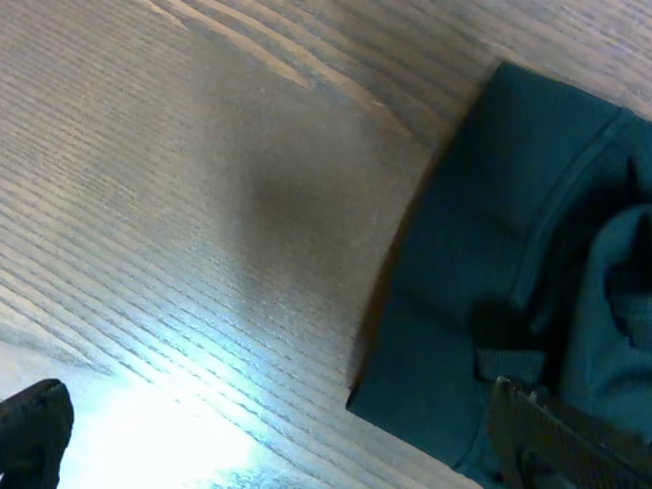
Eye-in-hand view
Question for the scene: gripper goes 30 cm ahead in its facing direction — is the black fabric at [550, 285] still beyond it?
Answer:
no
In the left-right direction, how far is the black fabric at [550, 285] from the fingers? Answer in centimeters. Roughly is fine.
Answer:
right 13
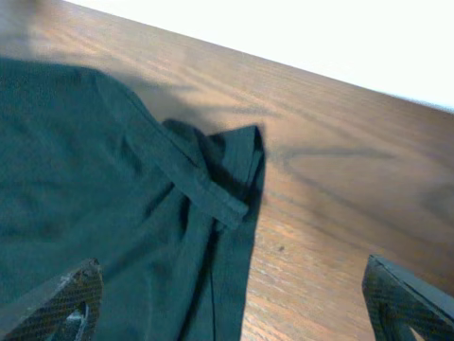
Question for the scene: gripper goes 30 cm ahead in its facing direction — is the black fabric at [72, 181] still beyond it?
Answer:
no
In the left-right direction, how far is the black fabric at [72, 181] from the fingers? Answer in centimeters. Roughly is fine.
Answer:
left 16
